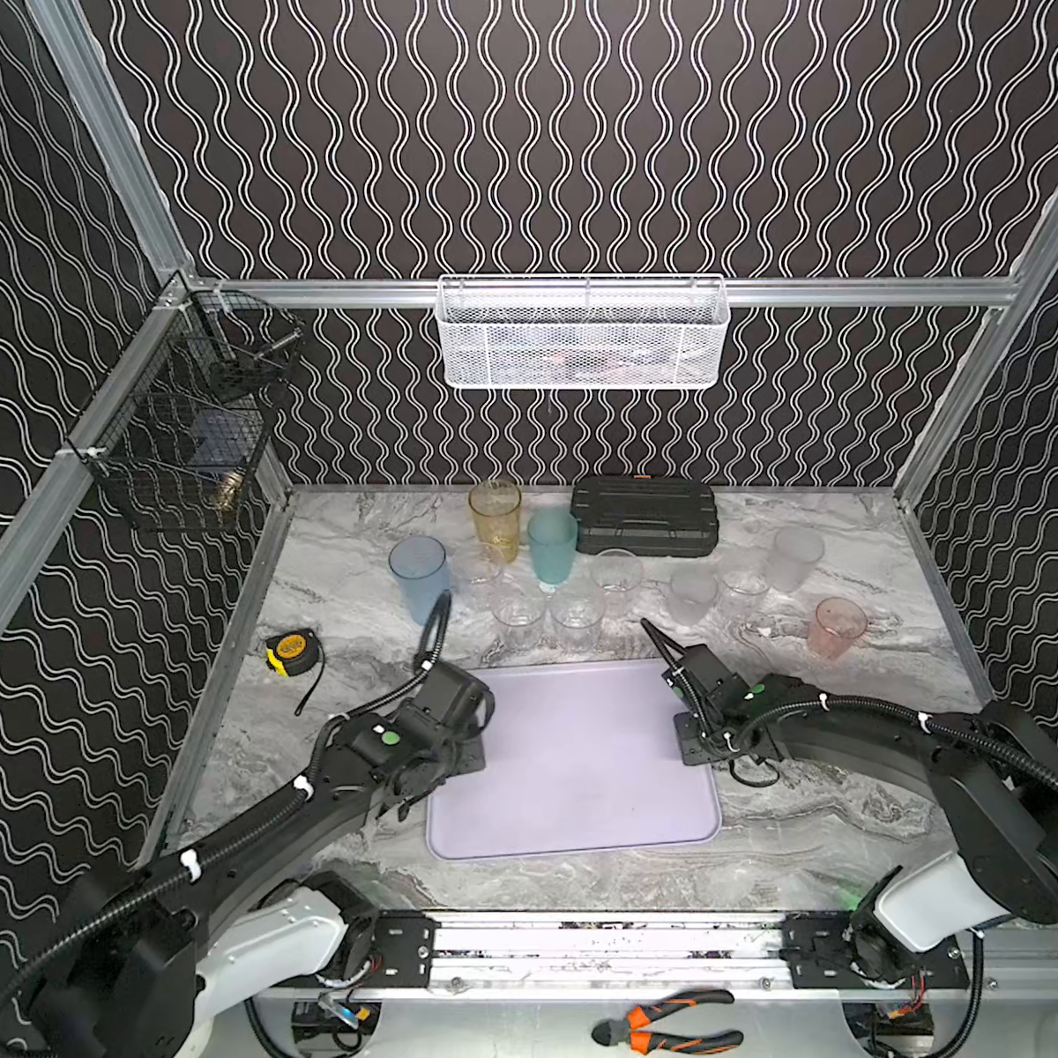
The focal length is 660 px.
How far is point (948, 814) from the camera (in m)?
0.474
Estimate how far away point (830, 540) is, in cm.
116.2
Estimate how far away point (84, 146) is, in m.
0.768
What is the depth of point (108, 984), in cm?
43.0
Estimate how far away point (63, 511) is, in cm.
68.3
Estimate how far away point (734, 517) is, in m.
1.188
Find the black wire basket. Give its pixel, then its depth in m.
(179, 431), 0.952 m
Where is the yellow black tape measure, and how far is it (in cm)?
(290, 651), 97.5 cm
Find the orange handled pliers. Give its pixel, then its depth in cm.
(633, 1029), 70.0 cm
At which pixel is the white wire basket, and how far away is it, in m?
(561, 332), 0.615 m
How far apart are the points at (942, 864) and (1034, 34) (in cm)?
89.0
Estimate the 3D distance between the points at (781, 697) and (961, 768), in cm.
20.1
